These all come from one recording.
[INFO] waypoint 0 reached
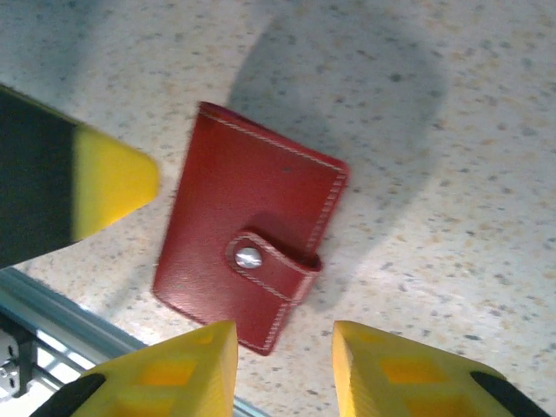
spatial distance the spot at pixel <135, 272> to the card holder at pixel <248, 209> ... 110 mm
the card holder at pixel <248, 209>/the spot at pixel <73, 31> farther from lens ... The spot at pixel <73, 31>
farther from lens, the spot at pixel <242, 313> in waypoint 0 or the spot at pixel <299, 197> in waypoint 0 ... The spot at pixel <242, 313> in waypoint 0
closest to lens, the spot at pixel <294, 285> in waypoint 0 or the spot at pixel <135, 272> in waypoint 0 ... The spot at pixel <294, 285> in waypoint 0
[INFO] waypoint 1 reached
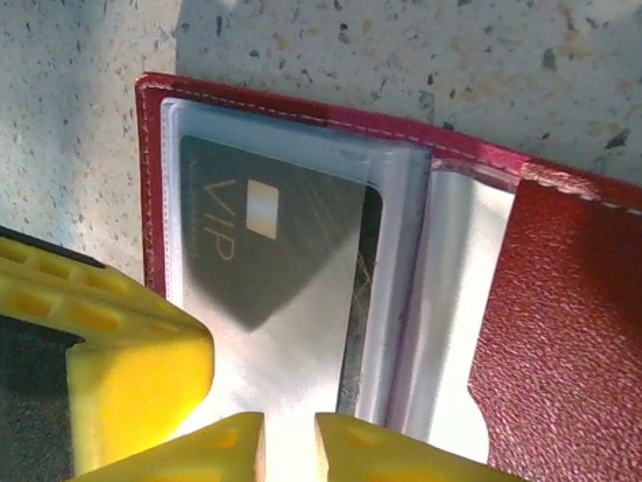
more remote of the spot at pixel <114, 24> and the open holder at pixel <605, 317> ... The spot at pixel <114, 24>
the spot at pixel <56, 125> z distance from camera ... 183 mm
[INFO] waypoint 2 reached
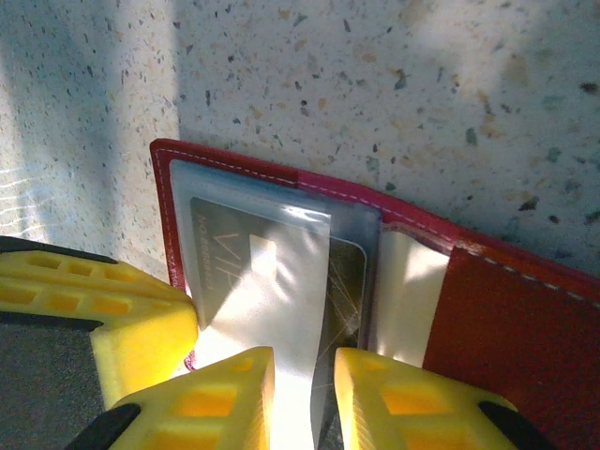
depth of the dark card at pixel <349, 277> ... 81 mm
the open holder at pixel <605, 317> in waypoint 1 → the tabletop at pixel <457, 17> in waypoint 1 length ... 52 mm
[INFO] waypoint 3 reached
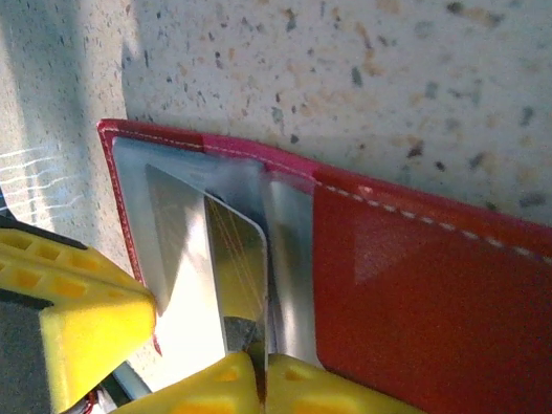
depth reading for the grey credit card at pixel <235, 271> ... 96 mm
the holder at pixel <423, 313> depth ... 63 mm
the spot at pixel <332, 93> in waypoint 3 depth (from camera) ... 72 mm
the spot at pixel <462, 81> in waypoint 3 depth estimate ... 56 mm
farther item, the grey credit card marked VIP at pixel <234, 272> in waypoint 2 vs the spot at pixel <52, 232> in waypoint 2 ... The spot at pixel <52, 232> in waypoint 2
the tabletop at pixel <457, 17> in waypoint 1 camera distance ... 88 mm
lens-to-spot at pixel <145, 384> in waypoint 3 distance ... 244 mm
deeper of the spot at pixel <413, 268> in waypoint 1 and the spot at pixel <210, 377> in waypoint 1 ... The spot at pixel <210, 377> in waypoint 1
